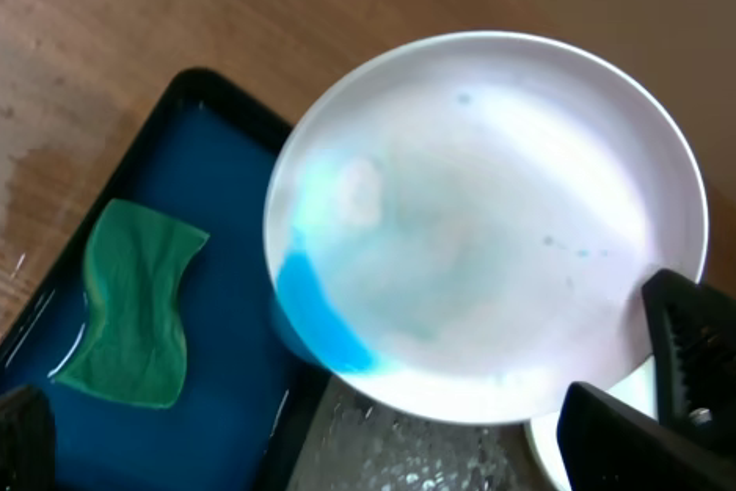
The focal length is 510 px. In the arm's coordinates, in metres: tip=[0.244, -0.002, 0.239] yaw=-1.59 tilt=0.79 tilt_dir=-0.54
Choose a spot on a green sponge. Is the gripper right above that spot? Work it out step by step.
Green sponge: pixel (132, 308)
Where the gripper would land: (124, 358)
Error right in the picture ~ 0.001 m
Error up in the picture ~ 0.029 m
Picture right, in the arm's axes = (cos(yaw), sin(yaw)) = (cos(-1.59), sin(-1.59)) = (-0.019, -1.000)
Picture up, in the arm's axes = (-sin(yaw), cos(yaw)) = (1.000, -0.019)
Move = error right * picture right + error up * picture up = 0.001 * (-0.019, -1.000) + 0.029 * (1.000, -0.019) = (0.029, -0.002) m
Goal = tip + move = (0.244, -0.002) + (0.029, -0.002) = (0.273, -0.004) m
Length of the move = sqrt(0.029**2 + (-0.002)**2) = 0.029 m
Lined up (within 0.02 m)? 0.029 >= 0.02, so no
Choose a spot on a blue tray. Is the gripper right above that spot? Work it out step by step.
Blue tray: pixel (222, 152)
Where the gripper would land: (124, 358)
Error right in the picture ~ 0.058 m
Error up in the picture ~ 0.144 m
Picture right, in the arm's axes = (cos(yaw), sin(yaw)) = (cos(-1.59), sin(-1.59)) = (-0.019, -1.000)
Picture up, in the arm's axes = (-sin(yaw), cos(yaw)) = (1.000, -0.019)
Move = error right * picture right + error up * picture up = 0.058 * (-0.019, -1.000) + 0.144 * (1.000, -0.019) = (0.143, -0.061) m
Goal = tip + move = (0.244, -0.002) + (0.143, -0.061) = (0.387, -0.063) m
Length of the move = sqrt(0.143**2 + (-0.061)**2) = 0.155 m
Lined up (within 0.02 m)? 0.155 >= 0.02, so no
